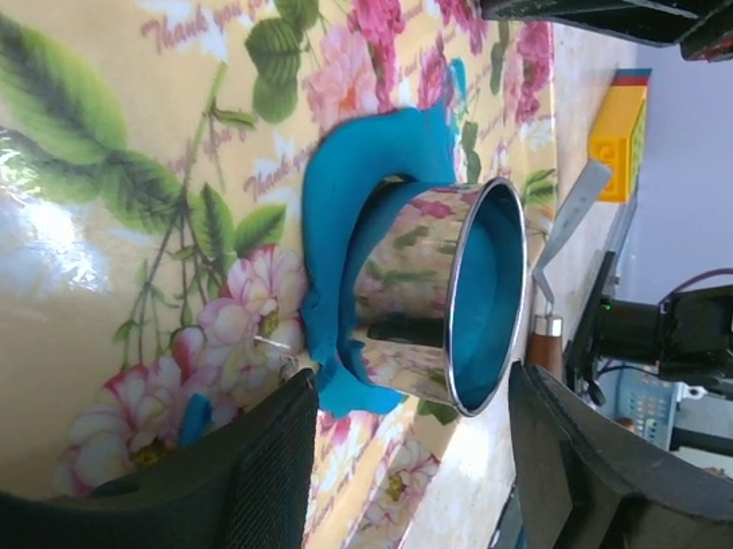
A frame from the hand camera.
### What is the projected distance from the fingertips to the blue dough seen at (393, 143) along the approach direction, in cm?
7.0

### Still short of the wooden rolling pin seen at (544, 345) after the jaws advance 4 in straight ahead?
Yes

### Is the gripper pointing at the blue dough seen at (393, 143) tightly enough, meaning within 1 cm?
No

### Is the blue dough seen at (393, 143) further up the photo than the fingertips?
Yes

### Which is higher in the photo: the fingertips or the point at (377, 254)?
The point at (377, 254)

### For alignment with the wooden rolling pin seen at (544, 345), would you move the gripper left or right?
right

